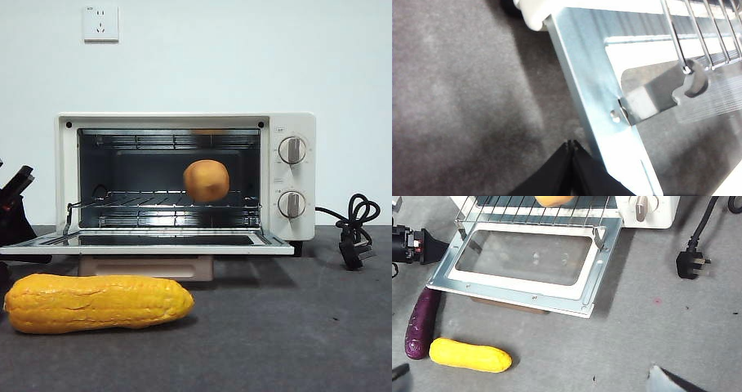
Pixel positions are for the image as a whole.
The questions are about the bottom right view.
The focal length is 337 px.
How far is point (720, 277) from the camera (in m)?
0.44
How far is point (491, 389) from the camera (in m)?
0.48
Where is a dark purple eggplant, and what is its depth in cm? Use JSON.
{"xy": [422, 322], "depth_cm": 54.3}
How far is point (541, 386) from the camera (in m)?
0.45
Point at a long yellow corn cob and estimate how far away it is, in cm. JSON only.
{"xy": [470, 355], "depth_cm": 47.4}
